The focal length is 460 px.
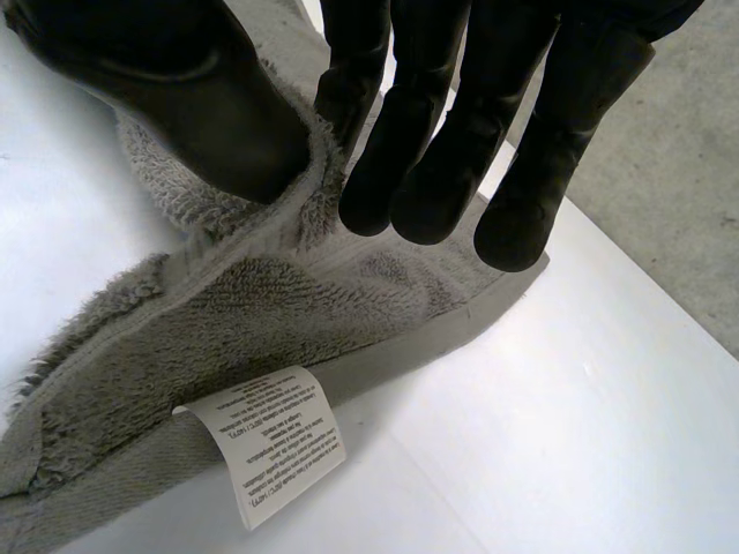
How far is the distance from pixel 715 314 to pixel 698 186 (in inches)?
6.45

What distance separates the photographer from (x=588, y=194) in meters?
0.614

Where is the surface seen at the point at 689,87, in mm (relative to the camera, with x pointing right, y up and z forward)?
(378, 217, 524)

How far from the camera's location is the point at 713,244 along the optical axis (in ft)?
1.807

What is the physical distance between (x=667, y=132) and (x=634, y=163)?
49 millimetres

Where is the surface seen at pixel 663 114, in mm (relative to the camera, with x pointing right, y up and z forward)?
(360, 192, 545)

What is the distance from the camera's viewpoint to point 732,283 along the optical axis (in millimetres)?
550

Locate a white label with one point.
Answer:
(278, 443)

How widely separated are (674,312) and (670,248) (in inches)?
3.35

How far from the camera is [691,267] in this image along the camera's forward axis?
1.868 ft

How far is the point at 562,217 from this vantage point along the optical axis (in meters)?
0.566

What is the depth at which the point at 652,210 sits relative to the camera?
0.577 m

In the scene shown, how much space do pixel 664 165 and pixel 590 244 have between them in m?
0.136

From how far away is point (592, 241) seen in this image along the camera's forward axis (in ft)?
1.841

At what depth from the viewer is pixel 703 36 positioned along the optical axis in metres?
0.506
